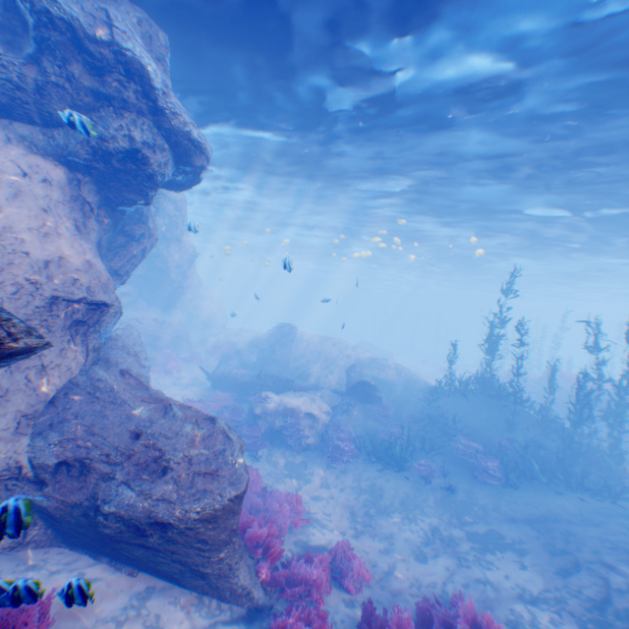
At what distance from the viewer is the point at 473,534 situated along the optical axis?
31.7 feet

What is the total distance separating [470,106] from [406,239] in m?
18.4

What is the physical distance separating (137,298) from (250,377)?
12.0 meters

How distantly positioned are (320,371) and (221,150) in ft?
43.2

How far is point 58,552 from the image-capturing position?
553 cm

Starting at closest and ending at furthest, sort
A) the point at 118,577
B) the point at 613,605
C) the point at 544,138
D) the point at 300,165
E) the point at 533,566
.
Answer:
the point at 118,577 < the point at 613,605 < the point at 533,566 < the point at 544,138 < the point at 300,165

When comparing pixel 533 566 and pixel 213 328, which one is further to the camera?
pixel 213 328

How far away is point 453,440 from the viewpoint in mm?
14789

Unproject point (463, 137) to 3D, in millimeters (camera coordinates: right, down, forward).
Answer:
(5681, -6769, 12000)

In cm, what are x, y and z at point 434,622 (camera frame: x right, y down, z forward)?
(230, 587, 600)

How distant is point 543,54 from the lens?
805 centimetres

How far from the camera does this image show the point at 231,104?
1202 cm

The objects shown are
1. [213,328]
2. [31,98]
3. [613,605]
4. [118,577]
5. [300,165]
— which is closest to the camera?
[118,577]

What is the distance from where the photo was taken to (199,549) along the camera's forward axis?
18.5ft

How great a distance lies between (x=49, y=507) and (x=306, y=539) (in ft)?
21.5

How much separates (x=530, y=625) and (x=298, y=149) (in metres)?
17.2

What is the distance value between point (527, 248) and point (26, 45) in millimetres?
30361

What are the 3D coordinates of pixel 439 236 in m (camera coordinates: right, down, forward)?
(10.33, -6.44, 25.94)

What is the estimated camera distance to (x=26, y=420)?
563 cm

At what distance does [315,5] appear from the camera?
7.59 metres

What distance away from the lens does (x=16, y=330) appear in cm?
319

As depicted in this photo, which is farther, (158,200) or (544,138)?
(158,200)

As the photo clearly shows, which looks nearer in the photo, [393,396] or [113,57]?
[113,57]
